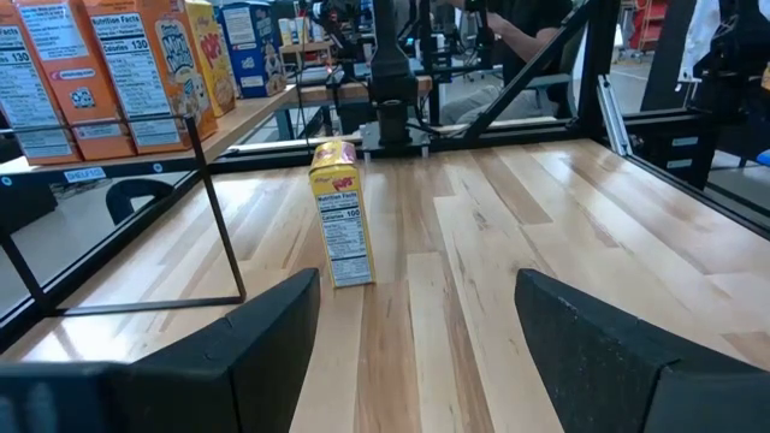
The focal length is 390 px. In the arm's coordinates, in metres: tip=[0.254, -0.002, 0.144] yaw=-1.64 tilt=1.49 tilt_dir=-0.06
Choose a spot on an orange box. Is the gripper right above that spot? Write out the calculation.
Orange box: pixel (57, 24)
Spot straight below the gripper: below the picture
Offset right in the picture ≈ -0.239 m
Offset up in the picture ≈ 0.220 m
Picture right, in the arm's axes = (cos(yaw), sin(yaw)) = (cos(-1.64), sin(-1.64)) = (-0.069, -0.998)
Picture up, in the arm's axes = (-sin(yaw), cos(yaw)) = (0.998, -0.069)
Move = offset right × picture right + offset up × picture up = -0.239 × (-0.069, -0.998) + 0.220 × (0.998, -0.069) = (0.236, 0.223) m
New position = tip + move = (0.254, -0.002) + (0.236, 0.223) = (0.490, 0.221) m
Distance to move = √(0.236² + 0.223²) = 0.325 m
Lined up (within 0.02 m)? 0.325 ≥ 0.02, so no
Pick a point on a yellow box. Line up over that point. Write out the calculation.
Yellow box: pixel (335, 178)
Spot straight below the gripper: below the picture
Offset right in the picture ≈ -0.060 m
Offset up in the picture ≈ 0.224 m
Picture right, in the arm's axes = (cos(yaw), sin(yaw)) = (cos(-1.64), sin(-1.64)) = (-0.069, -0.998)
Picture up, in the arm's axes = (-sin(yaw), cos(yaw)) = (0.998, -0.069)
Move = offset right × picture right + offset up × picture up = -0.060 × (-0.069, -0.998) + 0.224 × (0.998, -0.069) = (0.228, 0.044) m
New position = tip + move = (0.254, -0.002) + (0.228, 0.044) = (0.482, 0.042) m
Distance to move = √(0.228² + 0.044²) = 0.232 m
Lined up already (within 0.02 m)? 0.232 ≥ 0.02, so no
